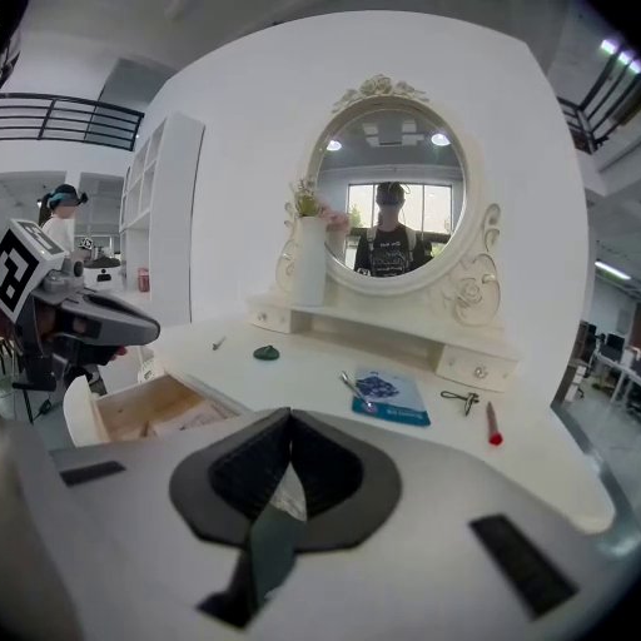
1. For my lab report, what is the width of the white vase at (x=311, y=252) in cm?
Approx. 8.0 centimeters
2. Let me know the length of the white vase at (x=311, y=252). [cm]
Approx. 23.0 centimeters
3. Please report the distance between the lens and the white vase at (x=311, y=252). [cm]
Approx. 47.4 centimeters
